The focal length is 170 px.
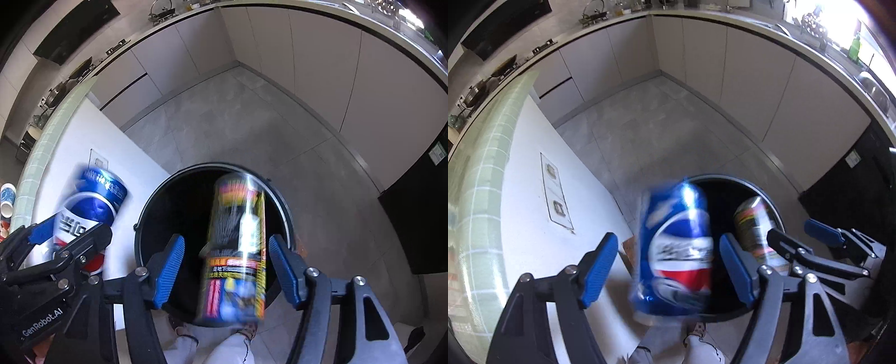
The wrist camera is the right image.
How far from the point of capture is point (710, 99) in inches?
48.02

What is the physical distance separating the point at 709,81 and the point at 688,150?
0.58 meters

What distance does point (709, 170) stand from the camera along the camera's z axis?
1.06m

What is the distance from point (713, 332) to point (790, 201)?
932mm

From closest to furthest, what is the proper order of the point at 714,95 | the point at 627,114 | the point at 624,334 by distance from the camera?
the point at 624,334, the point at 714,95, the point at 627,114

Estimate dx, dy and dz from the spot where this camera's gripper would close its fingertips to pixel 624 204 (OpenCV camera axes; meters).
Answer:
(-0.261, 0.050, 0.906)

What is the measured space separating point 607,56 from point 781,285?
1808 millimetres

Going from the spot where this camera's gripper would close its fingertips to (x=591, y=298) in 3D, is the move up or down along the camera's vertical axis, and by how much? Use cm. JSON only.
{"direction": "down", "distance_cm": 1.9}

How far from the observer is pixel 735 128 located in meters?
1.19

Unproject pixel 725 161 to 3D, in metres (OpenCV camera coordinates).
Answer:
(0.396, -0.194, 1.079)

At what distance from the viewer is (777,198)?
93.2 centimetres

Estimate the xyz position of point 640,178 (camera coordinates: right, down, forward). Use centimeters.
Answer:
(-16.8, -8.0, 110.0)

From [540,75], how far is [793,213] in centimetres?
223.0

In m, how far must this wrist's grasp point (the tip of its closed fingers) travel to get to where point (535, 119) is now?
0.50

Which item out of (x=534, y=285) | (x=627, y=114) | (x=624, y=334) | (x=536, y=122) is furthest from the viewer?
(x=627, y=114)

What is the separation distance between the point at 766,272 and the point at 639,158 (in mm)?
1157

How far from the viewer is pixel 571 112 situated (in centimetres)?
145.6

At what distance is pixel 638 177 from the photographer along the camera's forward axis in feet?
3.63

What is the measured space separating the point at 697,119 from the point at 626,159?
0.64 meters

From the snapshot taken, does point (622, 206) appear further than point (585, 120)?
No

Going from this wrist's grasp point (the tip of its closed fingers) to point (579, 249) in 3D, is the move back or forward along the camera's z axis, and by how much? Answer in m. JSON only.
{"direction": "forward", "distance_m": 0.193}

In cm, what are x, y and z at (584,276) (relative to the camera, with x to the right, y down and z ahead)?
(-4.0, 4.2, 6.9)

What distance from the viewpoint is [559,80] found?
3.568 feet

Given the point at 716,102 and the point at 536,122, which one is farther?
the point at 716,102

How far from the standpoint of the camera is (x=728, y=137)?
115.9 centimetres

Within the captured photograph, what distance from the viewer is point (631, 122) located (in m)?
1.34

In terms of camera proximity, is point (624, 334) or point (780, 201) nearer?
point (624, 334)
